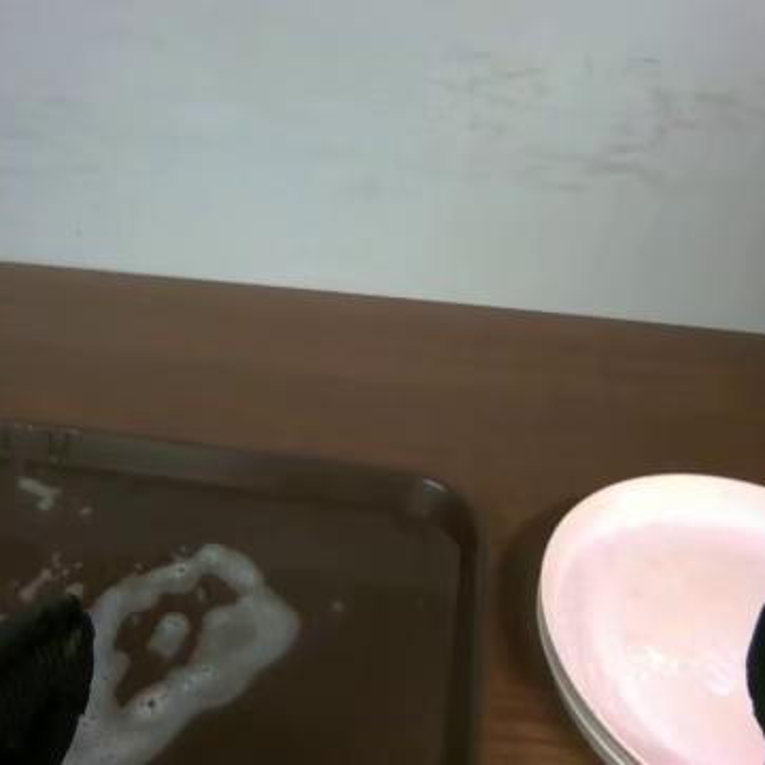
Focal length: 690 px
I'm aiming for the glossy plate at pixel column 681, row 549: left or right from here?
right
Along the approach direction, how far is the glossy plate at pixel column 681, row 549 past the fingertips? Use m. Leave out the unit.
0.215
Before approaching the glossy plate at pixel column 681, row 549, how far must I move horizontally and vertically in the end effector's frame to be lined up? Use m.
0.134 right / 0.155 down
